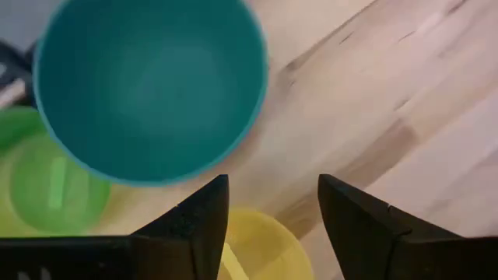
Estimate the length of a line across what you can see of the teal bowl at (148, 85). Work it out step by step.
Physical size ≈ 15.8 cm
Opposite edges: (35, 92), (265, 92)
Apparent size = 265 − 35 = 230 px
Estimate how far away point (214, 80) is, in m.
0.225
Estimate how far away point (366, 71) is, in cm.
23.8
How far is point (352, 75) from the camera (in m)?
0.238
